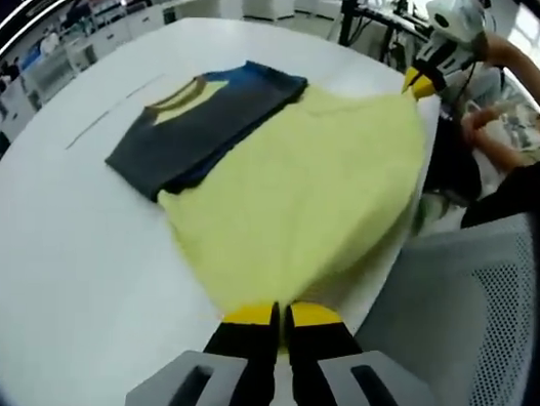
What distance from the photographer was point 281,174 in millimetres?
248

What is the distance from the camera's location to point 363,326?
18.0 cm

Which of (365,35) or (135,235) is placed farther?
(365,35)

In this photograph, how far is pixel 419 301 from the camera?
0.162m

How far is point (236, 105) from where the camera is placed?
1.039 ft

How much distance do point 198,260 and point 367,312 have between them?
179 mm

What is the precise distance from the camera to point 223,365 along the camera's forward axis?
5.6cm

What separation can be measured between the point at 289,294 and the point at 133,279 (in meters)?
0.179

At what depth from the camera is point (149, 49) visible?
52.3 centimetres

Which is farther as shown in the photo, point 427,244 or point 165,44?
point 165,44

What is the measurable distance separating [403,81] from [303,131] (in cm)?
40.4

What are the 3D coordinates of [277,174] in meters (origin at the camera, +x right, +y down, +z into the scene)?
(0.008, -0.032, 0.249)

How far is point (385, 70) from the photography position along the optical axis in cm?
45.4

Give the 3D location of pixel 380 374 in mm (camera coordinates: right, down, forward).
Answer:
(33, 52, 44)

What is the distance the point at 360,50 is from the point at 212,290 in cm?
276.2

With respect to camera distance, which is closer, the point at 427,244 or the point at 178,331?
the point at 178,331

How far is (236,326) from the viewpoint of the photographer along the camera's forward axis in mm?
85
